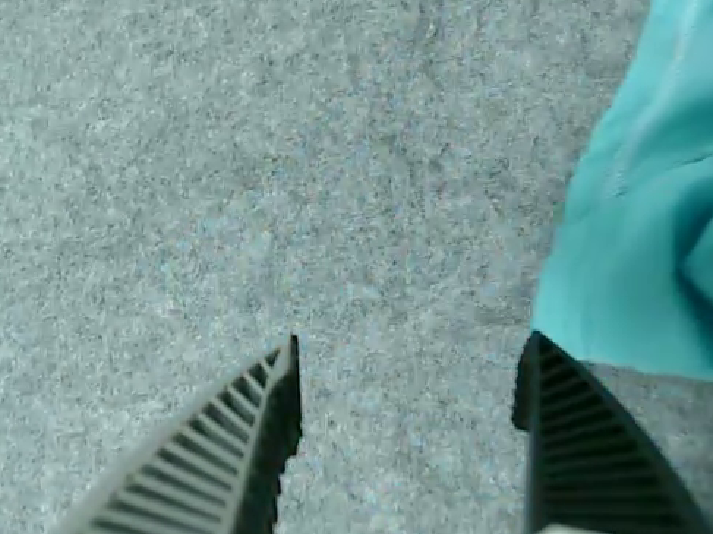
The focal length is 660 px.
pixel (27,477) depth estimate	29 cm
pixel (68,395) depth estimate	29 cm
pixel (655,81) depth estimate	21 cm
pixel (502,24) depth estimate	24 cm
